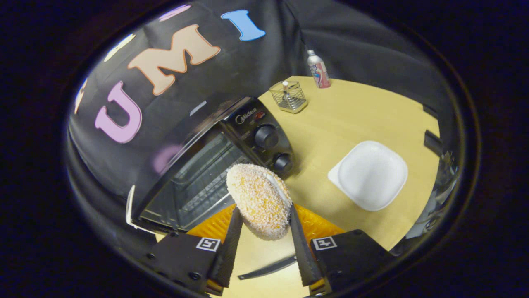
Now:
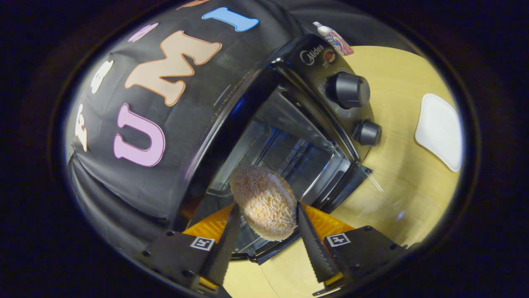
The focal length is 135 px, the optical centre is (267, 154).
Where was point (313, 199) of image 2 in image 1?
hidden
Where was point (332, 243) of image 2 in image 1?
on the gripper
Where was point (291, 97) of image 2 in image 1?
[224, 135]
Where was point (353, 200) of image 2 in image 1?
hidden
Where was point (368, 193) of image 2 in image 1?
hidden
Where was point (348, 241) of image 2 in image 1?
on the gripper
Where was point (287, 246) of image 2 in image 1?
hidden
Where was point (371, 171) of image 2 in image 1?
hidden
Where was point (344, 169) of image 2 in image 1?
hidden
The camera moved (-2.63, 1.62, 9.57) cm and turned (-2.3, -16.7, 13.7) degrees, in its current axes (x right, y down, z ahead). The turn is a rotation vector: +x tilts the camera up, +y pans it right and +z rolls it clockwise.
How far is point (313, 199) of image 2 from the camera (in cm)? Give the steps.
In image 1: hidden, so can't triangulate
Estimated depth: about 17.1 cm
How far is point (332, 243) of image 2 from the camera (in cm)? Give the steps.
In image 1: it moves with the camera, so can't triangulate
Estimated depth: about 5.6 cm
